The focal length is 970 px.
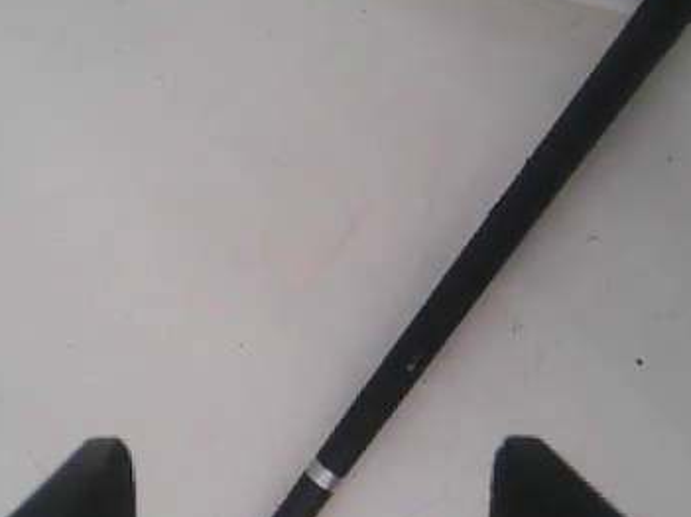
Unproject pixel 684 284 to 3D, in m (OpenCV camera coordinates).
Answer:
(0.092, 0.007, 0.270)

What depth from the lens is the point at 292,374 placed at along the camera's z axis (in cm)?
27.1

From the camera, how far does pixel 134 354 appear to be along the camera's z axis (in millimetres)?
274

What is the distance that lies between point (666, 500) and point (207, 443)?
0.123 m

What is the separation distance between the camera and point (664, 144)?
277 millimetres

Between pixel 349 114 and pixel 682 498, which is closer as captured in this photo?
pixel 682 498

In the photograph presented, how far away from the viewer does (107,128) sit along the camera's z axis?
285mm

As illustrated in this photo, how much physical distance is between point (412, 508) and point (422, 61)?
0.127 m

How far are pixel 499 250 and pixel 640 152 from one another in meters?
0.052

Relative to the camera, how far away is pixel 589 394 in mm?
267

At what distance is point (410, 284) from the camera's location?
10.77 inches

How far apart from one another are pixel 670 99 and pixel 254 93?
11.8 cm

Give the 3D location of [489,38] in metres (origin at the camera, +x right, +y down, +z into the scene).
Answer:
(0.042, -0.064, 0.284)

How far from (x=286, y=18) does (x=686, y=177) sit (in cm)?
12.3

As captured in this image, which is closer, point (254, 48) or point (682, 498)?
point (682, 498)

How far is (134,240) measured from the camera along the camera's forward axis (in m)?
0.279

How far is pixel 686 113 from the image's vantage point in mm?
278

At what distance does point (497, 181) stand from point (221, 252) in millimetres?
81

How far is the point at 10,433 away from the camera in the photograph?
272 millimetres

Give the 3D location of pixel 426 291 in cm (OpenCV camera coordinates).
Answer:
(2.3, 0.9, 27.3)
